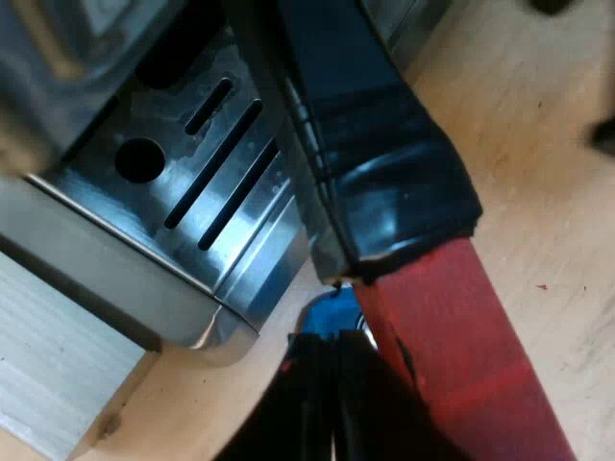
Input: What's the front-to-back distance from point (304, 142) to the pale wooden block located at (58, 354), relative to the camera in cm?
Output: The pale wooden block located at (58, 354) is farther by 11.7 cm.
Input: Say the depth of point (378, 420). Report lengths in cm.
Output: The depth is 8.2 cm.
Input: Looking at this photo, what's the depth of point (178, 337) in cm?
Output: I'd say 22.6 cm.
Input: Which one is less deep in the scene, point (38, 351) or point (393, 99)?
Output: Going with point (393, 99).
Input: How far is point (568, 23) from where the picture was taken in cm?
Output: The camera is 34.3 cm from point (568, 23).
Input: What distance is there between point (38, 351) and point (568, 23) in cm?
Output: Roughly 32.7 cm.
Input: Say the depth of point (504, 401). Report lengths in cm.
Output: 9.0 cm from the camera.
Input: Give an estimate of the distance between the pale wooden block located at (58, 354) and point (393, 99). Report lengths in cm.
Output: It's about 17.1 cm.
